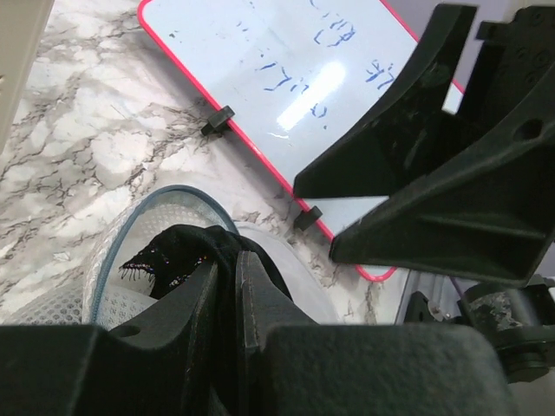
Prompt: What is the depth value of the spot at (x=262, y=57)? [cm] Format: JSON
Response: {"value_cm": 44.6}

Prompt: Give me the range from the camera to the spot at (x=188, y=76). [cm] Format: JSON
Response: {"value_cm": 41.0}

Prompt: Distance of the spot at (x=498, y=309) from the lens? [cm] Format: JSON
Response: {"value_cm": 36.1}

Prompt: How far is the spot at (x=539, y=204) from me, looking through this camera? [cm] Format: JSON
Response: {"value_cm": 15.2}

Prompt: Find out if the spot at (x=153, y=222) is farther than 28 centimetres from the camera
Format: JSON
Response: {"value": false}

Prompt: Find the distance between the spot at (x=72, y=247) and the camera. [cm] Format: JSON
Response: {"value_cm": 25.5}

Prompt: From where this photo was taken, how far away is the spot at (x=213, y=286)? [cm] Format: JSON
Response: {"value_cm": 10.6}

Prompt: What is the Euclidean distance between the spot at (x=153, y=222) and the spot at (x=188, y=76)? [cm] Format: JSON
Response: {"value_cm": 28.7}

